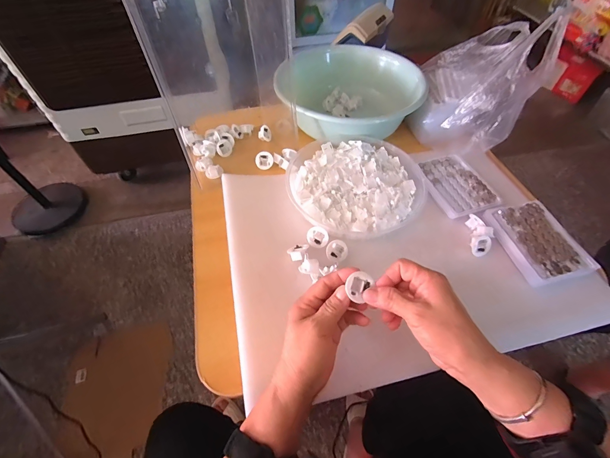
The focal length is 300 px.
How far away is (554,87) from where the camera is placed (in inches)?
84.42

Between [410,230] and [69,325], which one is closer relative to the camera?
[410,230]

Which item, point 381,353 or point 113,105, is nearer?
point 381,353

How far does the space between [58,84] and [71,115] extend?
0.408 feet

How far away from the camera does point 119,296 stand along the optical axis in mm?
1177

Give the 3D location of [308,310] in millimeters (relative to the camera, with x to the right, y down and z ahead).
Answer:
(4, 88, 327)

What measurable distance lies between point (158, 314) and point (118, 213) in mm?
604

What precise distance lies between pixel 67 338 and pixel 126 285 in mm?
250

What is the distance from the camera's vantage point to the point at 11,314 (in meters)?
1.134

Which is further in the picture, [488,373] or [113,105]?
[113,105]

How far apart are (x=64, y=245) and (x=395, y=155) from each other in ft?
4.910

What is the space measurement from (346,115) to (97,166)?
122.4 cm

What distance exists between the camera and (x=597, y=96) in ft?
6.247

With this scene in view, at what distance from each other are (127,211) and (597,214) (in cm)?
226.5

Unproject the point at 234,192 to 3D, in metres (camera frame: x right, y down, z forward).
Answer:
(-0.115, -0.060, 0.493)

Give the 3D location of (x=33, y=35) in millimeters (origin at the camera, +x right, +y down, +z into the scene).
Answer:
(-851, -605, 943)

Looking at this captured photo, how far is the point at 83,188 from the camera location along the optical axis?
1.522 metres

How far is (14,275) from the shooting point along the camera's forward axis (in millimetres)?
1262

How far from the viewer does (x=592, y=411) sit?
258 mm

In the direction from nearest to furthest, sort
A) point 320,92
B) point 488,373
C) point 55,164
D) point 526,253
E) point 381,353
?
point 488,373, point 381,353, point 526,253, point 320,92, point 55,164

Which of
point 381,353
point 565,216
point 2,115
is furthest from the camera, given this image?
point 2,115

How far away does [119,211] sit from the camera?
57.02 inches

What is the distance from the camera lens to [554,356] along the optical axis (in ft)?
3.575
